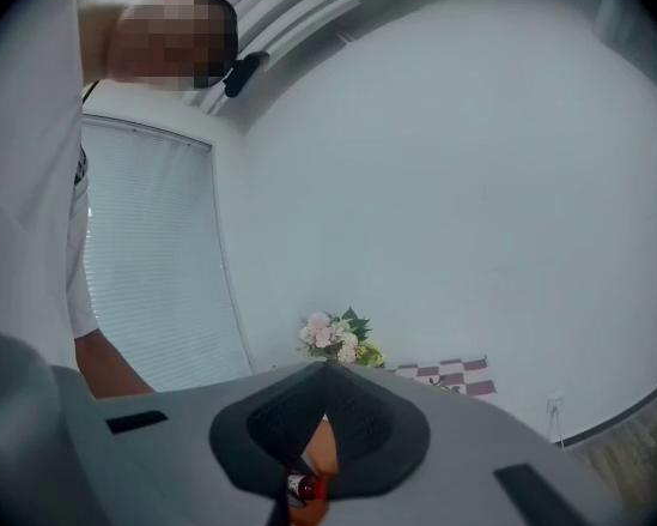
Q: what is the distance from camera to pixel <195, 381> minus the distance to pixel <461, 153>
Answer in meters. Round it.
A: 0.09 meters
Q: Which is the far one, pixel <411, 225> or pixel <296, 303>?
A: pixel <296, 303>
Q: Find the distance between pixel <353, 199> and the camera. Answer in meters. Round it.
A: 0.77 meters
